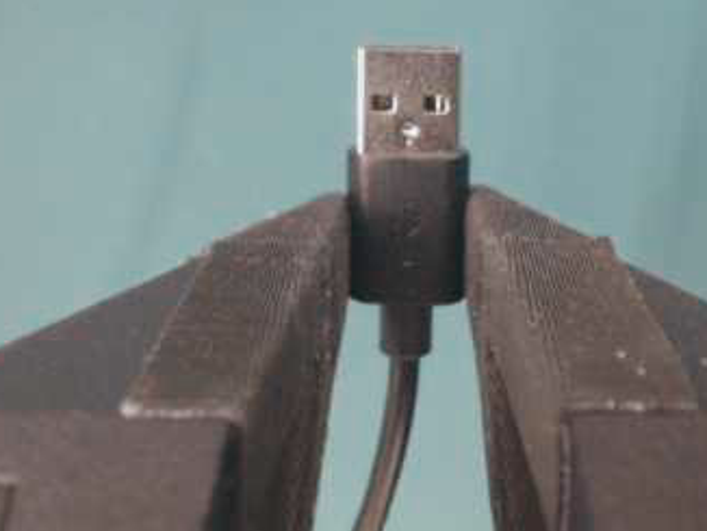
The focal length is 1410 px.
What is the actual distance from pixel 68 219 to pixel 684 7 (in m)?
0.12

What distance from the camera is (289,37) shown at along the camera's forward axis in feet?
0.82

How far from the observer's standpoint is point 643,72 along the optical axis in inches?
10.40

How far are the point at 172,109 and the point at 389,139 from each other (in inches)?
3.65

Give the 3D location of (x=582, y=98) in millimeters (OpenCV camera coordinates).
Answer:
(43, -31, 262)

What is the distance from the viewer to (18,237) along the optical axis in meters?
0.25

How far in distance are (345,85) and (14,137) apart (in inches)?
2.30

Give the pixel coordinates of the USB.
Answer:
[410, 146]

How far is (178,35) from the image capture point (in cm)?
24.5

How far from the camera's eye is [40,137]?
244 millimetres

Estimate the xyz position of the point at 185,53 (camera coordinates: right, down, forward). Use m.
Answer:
(-0.029, -0.037, 0.246)

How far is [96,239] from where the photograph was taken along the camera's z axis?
0.823 ft

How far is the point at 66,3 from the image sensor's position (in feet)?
0.79

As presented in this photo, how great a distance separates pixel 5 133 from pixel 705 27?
0.13 m

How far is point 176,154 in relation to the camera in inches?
9.86
